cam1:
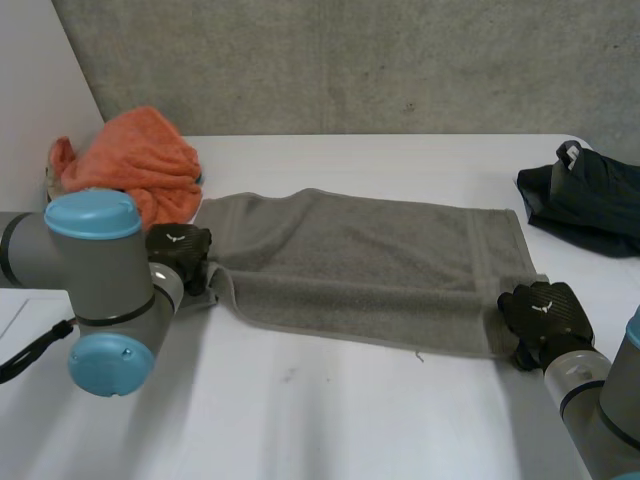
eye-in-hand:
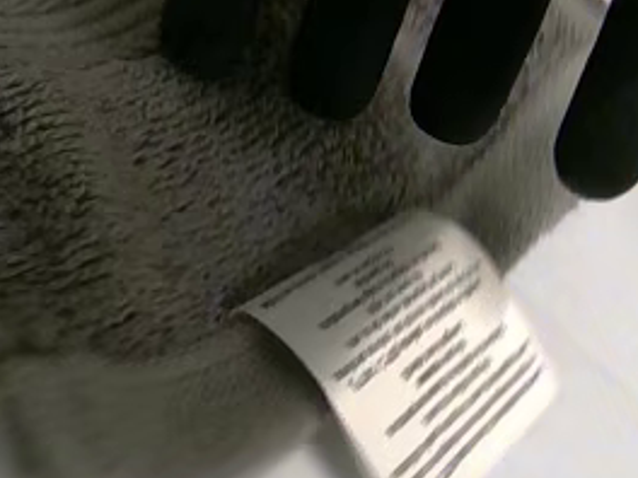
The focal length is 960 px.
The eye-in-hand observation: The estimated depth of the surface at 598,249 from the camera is 24.9cm.
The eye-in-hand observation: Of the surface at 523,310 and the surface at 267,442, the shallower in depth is the surface at 267,442.
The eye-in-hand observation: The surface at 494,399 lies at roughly 16.9cm from the camera.
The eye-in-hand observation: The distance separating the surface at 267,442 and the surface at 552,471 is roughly 6.3cm.
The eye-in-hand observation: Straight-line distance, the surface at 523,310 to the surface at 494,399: 3.9cm.
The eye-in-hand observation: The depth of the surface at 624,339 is 22.2cm.
